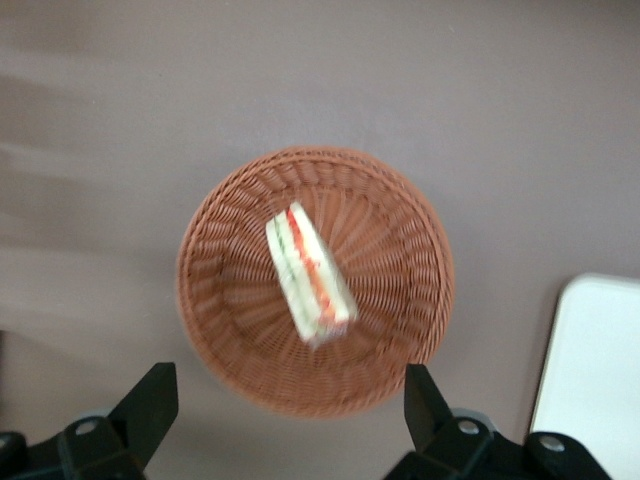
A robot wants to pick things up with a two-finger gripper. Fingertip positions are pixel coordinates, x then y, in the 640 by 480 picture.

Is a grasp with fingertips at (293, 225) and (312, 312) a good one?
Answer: No

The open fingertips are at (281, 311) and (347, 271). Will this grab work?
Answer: Yes

